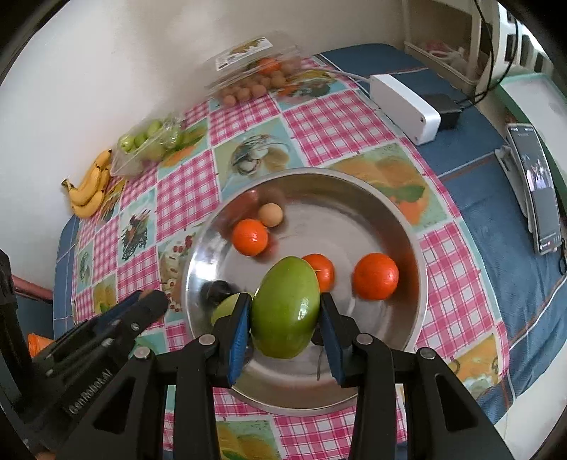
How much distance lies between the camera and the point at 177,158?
0.336m

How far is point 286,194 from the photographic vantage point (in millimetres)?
228

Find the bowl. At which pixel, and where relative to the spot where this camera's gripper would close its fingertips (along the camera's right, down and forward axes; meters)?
(354,198), offset (0.068, -0.079, 0.068)

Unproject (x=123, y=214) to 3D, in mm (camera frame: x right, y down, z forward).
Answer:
(-318, -56, 348)

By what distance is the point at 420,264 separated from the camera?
0.149m

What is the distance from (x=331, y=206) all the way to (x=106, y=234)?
1.492 ft

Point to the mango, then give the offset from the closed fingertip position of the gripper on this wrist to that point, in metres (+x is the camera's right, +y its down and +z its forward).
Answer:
(285, 308), offset (0.001, -0.005, -0.028)

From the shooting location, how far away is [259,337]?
104 mm

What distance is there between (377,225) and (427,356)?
144mm

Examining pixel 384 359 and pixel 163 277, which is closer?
pixel 384 359

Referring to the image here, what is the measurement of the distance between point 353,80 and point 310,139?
0.535 ft

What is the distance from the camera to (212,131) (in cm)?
32.9

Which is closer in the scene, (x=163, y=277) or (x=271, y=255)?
(x=271, y=255)

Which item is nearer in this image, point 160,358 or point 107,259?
point 160,358

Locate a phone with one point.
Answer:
(539, 188)

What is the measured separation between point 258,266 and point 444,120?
11.81 inches

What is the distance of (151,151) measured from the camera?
32.7 cm

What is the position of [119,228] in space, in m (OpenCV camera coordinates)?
(-0.321, -0.028, 0.342)

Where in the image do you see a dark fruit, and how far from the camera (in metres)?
[216, 290], 0.211 metres

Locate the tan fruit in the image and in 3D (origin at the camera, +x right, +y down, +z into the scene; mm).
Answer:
(270, 214), at (-12, -29, 220)

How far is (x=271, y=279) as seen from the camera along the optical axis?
112mm

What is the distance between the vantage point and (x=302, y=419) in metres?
0.159
